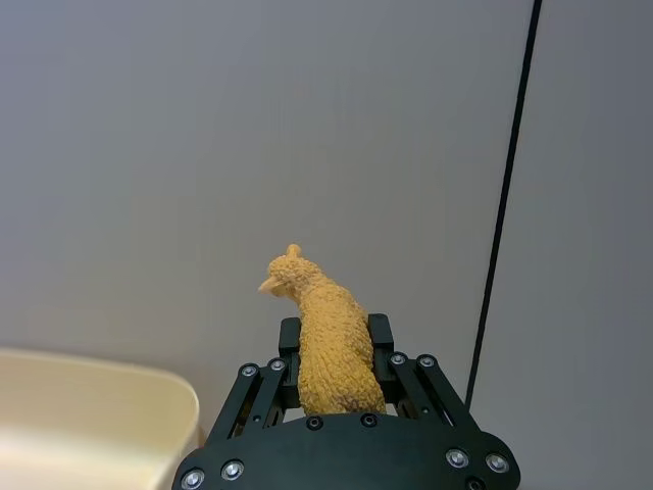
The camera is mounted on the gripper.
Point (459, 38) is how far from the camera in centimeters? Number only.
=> 23.9
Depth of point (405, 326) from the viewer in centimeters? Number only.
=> 29.5
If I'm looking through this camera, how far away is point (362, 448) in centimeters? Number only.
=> 10.8
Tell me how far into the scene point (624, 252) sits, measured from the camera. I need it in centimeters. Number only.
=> 26.0
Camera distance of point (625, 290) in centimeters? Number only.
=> 26.6
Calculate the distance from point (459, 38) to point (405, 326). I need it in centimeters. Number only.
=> 19.4
